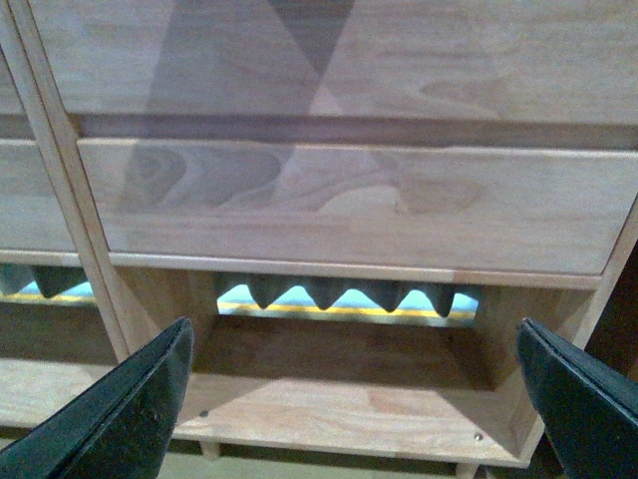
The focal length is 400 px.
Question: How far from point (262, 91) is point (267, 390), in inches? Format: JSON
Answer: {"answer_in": 20.6}

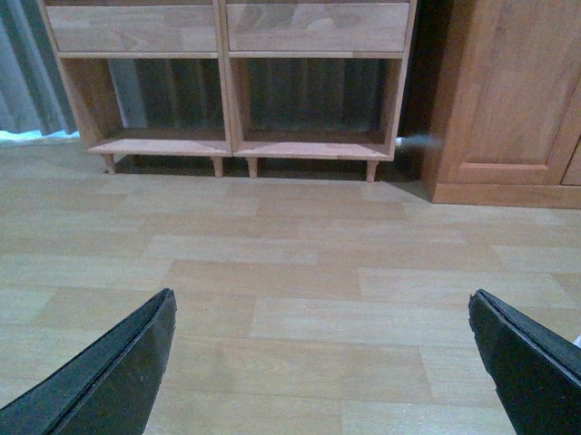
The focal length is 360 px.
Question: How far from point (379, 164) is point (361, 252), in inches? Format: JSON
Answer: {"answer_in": 24.3}

